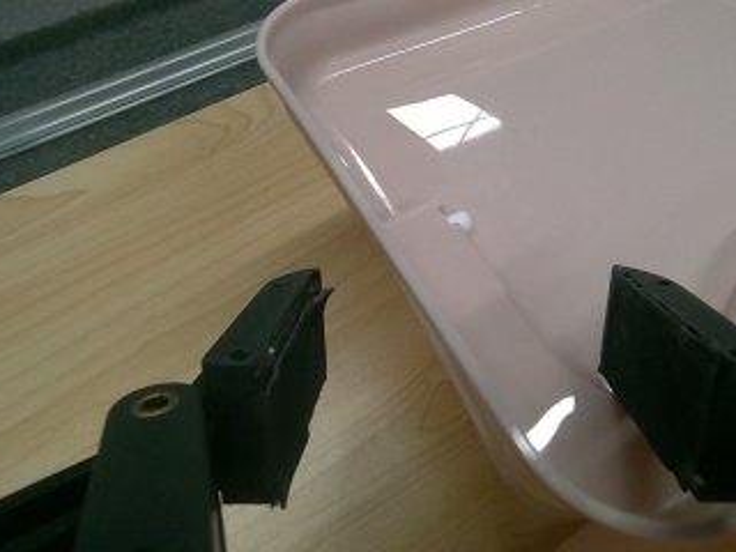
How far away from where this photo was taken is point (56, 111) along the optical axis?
997 millimetres

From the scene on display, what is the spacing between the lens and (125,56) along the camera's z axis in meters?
1.055

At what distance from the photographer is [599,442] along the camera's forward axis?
0.298ft

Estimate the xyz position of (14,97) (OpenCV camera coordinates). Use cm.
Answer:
(-67.0, -34.1, 101.5)

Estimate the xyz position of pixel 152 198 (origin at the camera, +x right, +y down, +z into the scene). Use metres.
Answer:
(-0.096, -0.035, 0.235)

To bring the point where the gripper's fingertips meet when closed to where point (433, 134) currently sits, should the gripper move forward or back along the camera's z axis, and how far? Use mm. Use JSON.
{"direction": "forward", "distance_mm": 41}

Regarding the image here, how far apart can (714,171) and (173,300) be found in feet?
0.673

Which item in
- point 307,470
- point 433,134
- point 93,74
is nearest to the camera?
point 433,134

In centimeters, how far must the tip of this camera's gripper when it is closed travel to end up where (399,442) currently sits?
9.6

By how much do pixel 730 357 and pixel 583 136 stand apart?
0.109m

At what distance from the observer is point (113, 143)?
0.972 m

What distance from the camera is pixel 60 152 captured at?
96.6 centimetres

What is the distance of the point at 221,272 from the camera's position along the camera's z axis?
22.0cm

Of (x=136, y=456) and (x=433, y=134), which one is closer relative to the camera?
(x=136, y=456)

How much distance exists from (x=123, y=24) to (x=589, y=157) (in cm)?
120.6

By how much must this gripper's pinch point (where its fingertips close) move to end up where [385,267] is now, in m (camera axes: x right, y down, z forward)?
(-0.012, -0.011, 0.107)

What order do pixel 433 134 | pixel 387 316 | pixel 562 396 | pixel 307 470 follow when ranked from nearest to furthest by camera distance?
pixel 562 396 < pixel 433 134 < pixel 307 470 < pixel 387 316

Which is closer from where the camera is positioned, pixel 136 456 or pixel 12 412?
pixel 136 456

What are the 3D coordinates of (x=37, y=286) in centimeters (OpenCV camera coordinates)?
(-13.5, 0.4, 21.9)

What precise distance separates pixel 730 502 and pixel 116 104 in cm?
112.8

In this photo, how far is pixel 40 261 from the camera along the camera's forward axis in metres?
0.223

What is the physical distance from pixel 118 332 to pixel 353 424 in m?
0.102

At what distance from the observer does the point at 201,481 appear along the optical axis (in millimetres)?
54

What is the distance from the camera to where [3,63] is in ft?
3.427

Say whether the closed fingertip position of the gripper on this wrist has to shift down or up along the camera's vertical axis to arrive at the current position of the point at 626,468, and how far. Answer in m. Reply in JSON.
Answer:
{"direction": "down", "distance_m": 0.028}

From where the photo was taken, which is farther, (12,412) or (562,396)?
(12,412)

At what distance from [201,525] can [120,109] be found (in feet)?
3.631
